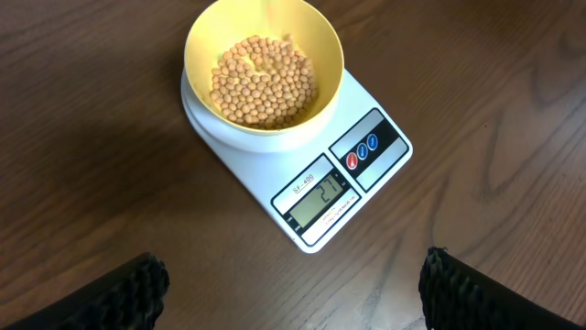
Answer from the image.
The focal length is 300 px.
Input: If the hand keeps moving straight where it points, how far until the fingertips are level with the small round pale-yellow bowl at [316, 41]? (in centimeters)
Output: 20.1 cm
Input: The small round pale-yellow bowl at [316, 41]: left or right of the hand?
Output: right
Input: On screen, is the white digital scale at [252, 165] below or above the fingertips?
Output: above
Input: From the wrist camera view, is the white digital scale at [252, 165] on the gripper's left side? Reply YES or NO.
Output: YES
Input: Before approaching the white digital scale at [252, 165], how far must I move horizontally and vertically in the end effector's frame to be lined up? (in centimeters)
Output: 3.7 cm left and 4.3 cm down
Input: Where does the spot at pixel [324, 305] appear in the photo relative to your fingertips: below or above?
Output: below
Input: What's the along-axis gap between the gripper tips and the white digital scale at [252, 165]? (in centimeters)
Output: 16.4 cm
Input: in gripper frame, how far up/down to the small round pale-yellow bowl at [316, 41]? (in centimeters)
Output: 5.6 cm up
